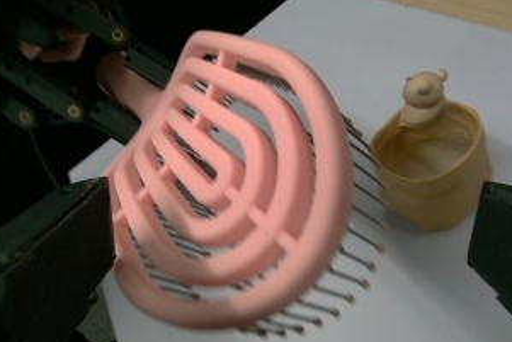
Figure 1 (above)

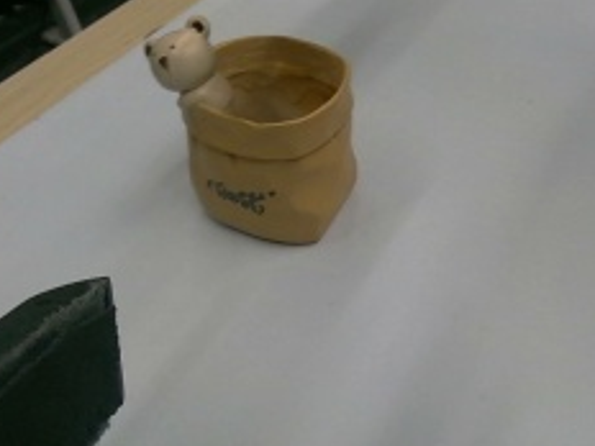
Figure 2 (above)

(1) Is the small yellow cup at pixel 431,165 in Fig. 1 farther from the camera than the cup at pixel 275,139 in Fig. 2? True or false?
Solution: True
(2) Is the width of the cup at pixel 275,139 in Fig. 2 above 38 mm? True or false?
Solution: True
